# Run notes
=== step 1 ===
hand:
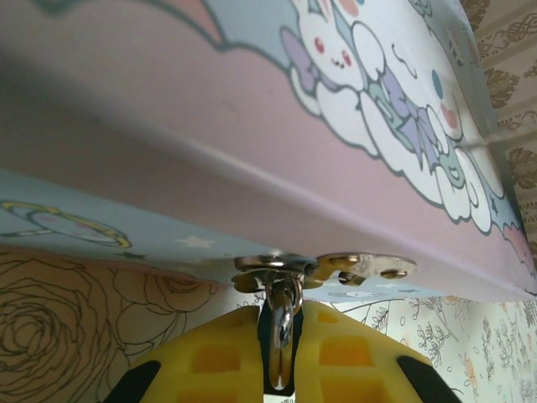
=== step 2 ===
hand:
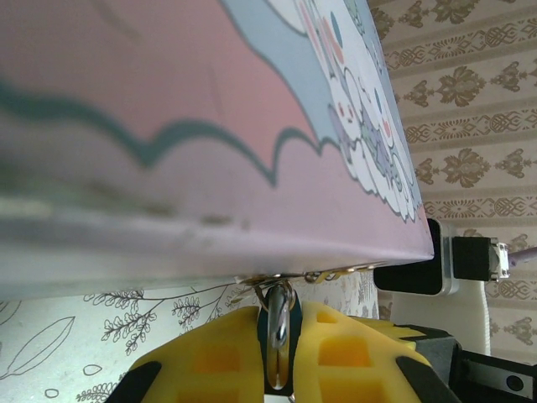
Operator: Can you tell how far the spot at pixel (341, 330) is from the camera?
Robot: Roughly 3.0 in.
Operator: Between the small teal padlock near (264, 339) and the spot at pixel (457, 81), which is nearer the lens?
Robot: The small teal padlock near (264, 339) is closest.
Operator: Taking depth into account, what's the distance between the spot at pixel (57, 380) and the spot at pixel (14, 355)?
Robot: Roughly 0.6 in in a straight line.
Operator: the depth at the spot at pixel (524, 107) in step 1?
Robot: Around 20.3 in.
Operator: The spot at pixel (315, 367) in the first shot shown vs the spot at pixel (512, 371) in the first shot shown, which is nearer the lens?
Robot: The nearer one is the spot at pixel (315, 367) in the first shot shown.
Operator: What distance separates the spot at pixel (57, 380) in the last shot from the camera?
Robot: Approximately 4.0 in.
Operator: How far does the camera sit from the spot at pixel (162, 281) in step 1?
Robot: It's roughly 3.8 in from the lens.
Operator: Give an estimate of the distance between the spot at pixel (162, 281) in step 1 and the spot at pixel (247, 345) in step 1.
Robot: 1.5 in or so.
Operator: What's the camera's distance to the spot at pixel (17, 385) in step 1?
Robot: Its depth is about 2.7 in.
